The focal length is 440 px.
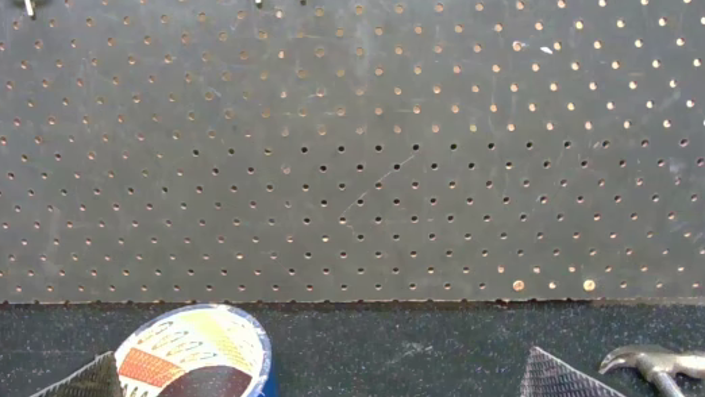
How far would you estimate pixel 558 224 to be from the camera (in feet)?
1.037

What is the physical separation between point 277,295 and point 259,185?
85mm

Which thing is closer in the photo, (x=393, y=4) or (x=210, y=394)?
(x=210, y=394)

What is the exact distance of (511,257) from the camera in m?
0.322

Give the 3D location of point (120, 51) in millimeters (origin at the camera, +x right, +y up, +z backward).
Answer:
(-154, 98, -288)

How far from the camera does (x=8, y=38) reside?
0.941 ft

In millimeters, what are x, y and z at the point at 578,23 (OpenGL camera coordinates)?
(136, 105, -280)

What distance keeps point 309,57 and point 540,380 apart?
0.242 m

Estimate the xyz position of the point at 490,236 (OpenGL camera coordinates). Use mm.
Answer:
(97, -28, -318)

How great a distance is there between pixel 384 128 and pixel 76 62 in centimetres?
21.3

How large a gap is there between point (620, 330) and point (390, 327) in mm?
155

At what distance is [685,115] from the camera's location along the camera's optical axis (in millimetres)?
295

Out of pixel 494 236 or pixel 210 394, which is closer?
pixel 210 394

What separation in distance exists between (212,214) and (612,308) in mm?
296

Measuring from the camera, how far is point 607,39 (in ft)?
0.928

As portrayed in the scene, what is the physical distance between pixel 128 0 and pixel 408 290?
27.4 cm

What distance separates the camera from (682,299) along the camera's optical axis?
332mm

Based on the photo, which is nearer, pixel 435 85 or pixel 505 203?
pixel 435 85

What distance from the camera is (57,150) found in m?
0.304

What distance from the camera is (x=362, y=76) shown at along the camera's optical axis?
0.290 metres

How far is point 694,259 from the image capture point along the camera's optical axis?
1.063 feet
